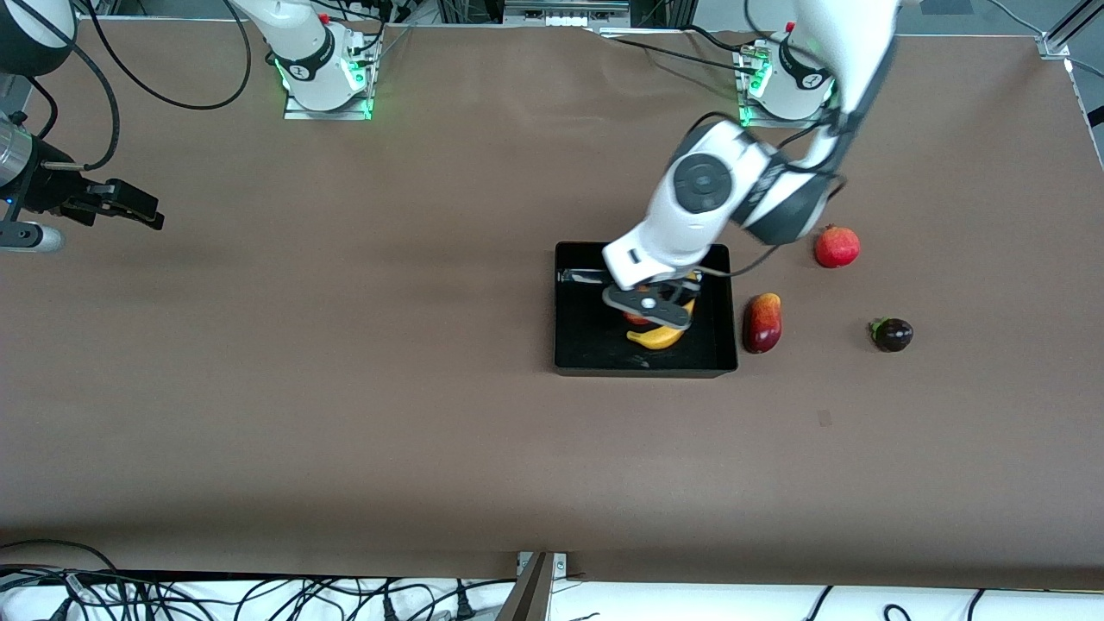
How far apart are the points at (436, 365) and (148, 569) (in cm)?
59.0
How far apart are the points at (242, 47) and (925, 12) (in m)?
2.603
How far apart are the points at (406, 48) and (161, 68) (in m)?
0.563
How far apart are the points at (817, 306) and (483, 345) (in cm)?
66.4
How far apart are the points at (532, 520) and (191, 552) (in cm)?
58.9
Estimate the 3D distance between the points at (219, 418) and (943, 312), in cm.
140.9
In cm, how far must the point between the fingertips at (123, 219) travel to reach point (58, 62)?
27.8
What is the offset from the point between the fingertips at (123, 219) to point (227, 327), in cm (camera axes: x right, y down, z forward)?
-7.4, 15.2, 36.4
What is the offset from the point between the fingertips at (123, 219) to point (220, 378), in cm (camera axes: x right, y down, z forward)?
-6.7, 24.8, 32.8
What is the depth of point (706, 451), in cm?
102.5
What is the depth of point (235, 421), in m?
1.041
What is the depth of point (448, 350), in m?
1.088
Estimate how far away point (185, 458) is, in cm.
102.0
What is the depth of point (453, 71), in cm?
129.9
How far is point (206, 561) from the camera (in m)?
0.965
